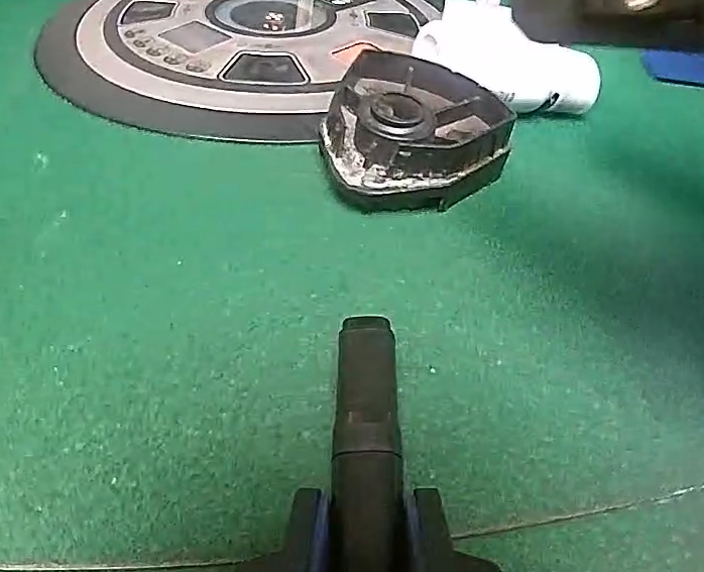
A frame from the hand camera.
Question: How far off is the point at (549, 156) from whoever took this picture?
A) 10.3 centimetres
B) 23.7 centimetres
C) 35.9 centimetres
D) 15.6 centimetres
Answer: B

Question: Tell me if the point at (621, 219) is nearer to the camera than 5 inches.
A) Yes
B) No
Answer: B

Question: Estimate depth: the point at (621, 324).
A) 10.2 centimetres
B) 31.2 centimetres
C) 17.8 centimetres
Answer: C

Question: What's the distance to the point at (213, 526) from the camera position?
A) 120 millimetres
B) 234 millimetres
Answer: A

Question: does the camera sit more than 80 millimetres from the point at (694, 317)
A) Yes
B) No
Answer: A

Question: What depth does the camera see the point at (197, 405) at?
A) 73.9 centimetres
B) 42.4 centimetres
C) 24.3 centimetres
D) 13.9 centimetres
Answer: D

